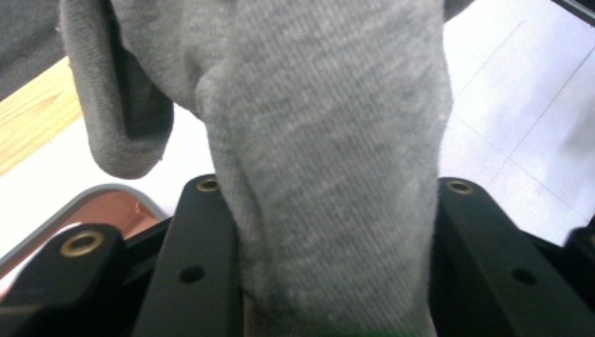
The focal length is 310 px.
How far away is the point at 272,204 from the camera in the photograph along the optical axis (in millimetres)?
61

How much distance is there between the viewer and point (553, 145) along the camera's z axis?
367 mm

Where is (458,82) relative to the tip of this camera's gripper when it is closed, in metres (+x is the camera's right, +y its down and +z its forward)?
(0.198, -0.105, 0.275)

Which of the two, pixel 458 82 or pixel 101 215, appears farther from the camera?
pixel 458 82

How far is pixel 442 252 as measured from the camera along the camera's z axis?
0.234 ft

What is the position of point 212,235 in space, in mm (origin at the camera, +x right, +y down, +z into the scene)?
(-18, 14, 65)

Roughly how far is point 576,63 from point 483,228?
48.8cm

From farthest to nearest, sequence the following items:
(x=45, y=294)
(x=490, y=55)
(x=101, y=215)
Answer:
1. (x=490, y=55)
2. (x=101, y=215)
3. (x=45, y=294)

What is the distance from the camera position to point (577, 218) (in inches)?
13.56

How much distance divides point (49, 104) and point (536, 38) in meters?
0.62

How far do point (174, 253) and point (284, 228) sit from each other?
0.02 m

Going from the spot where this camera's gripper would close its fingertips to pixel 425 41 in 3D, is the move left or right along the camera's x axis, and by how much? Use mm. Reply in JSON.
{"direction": "right", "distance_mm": 20}

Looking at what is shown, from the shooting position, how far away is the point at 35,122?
340mm

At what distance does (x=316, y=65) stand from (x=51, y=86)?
1.398ft

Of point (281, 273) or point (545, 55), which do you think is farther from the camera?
point (545, 55)

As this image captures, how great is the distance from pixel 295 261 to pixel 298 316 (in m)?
0.01

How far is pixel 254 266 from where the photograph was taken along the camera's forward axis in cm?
6.6

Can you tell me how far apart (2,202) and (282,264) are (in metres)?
0.39

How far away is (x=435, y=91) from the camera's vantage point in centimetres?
6.1

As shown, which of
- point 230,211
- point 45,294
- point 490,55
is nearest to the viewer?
point 45,294

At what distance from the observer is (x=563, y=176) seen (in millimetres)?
357

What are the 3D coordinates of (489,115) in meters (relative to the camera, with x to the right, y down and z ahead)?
(0.235, -0.065, 0.372)

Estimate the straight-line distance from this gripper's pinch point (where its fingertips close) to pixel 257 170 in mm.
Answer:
48

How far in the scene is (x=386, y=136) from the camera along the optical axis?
58 millimetres

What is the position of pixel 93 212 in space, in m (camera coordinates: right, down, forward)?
(-0.212, 0.046, 0.314)

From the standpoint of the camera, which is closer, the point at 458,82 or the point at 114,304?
the point at 114,304

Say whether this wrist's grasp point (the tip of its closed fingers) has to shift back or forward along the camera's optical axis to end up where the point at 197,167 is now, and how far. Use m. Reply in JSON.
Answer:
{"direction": "forward", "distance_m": 0.226}
